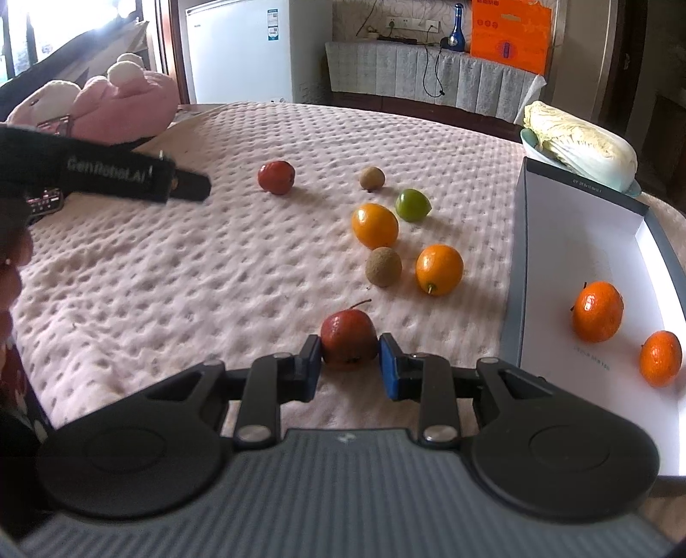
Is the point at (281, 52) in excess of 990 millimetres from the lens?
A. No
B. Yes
B.

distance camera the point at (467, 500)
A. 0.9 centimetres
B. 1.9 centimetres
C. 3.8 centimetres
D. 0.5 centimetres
C.

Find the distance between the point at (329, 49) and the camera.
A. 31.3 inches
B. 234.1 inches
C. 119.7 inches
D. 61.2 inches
D.

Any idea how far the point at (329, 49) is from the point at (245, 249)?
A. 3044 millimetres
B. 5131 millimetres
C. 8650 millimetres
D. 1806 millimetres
D.

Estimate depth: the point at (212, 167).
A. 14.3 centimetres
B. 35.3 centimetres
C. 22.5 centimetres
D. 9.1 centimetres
B.

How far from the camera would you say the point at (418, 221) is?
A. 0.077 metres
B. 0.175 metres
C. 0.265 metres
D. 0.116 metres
C.

